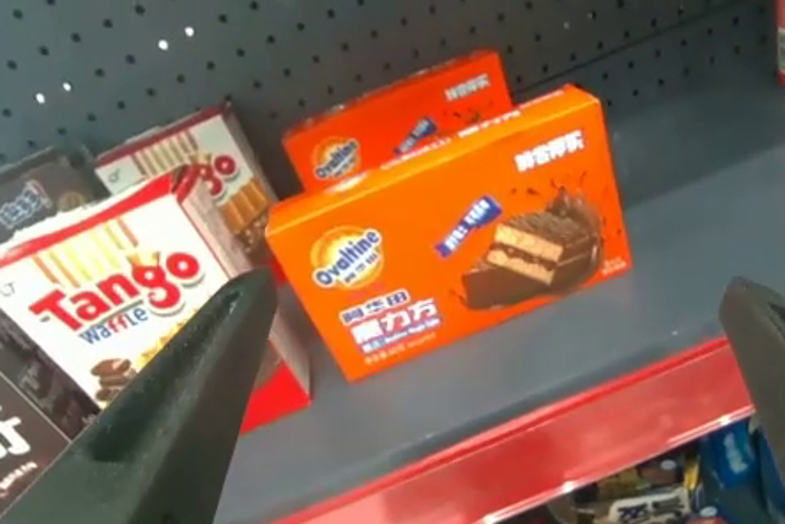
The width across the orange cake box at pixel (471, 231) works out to 10 centimetres.
